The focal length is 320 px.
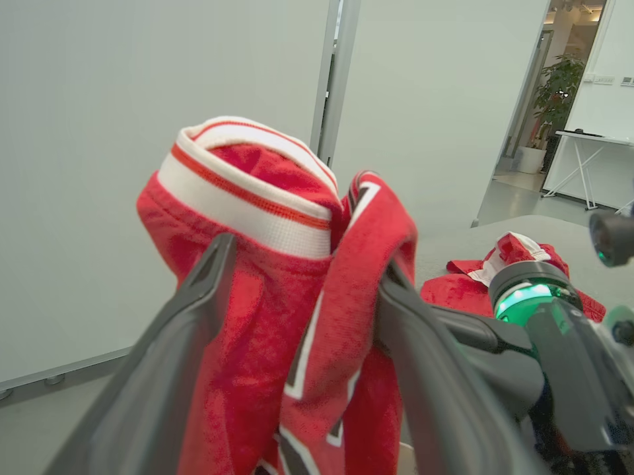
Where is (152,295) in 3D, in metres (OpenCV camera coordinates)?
(-0.381, 0.135, 0.705)

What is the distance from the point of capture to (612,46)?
10.288 feet

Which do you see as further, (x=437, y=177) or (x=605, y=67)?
(x=605, y=67)

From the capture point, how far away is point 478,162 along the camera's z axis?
4.533ft

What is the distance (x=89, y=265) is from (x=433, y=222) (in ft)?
3.916

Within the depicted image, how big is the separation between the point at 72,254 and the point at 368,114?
79.8 centimetres

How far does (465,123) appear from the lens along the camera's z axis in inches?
48.12

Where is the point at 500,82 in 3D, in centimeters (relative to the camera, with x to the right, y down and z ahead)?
(69.3, -58.7, 126.7)

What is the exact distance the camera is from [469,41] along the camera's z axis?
42.07 inches

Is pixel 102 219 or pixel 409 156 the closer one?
pixel 102 219

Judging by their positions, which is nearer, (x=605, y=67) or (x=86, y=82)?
(x=86, y=82)

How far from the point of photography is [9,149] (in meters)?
0.460

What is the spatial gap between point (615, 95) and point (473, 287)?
152.15 inches

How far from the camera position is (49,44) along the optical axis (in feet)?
1.448

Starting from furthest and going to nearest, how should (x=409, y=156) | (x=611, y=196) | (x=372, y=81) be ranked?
(x=611, y=196) > (x=409, y=156) > (x=372, y=81)

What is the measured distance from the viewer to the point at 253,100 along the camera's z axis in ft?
2.260

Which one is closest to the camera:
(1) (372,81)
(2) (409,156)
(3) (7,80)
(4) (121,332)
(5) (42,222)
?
(3) (7,80)

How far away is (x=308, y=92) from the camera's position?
76.8cm

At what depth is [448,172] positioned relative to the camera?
4.165ft

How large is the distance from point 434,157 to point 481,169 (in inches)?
14.60

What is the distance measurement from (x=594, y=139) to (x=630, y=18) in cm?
108.6

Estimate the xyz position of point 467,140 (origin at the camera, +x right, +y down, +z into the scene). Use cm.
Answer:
(57.3, -37.1, 127.2)

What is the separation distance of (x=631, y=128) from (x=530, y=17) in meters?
2.760
